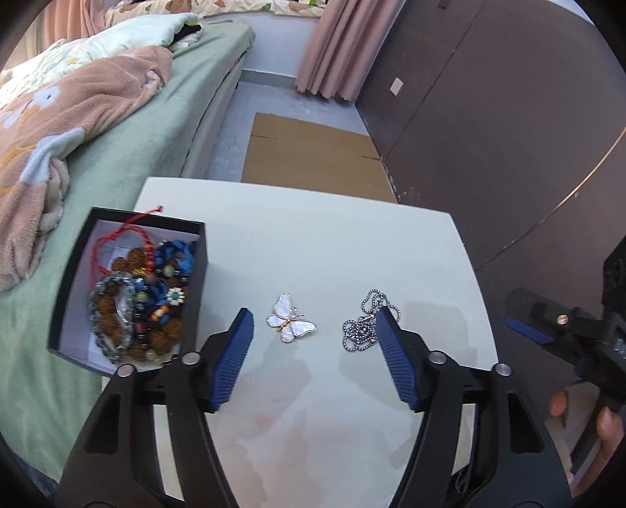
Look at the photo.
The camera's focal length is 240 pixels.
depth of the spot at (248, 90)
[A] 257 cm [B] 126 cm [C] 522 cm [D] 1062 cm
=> B
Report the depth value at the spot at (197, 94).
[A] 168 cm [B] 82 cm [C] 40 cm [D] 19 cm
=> C
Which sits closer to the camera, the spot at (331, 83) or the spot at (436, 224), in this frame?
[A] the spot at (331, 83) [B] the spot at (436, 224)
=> B
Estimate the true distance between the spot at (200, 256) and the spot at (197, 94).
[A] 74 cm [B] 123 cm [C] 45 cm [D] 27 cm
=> C
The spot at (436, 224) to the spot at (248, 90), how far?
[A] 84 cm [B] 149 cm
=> B
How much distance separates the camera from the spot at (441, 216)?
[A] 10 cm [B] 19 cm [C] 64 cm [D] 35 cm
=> D
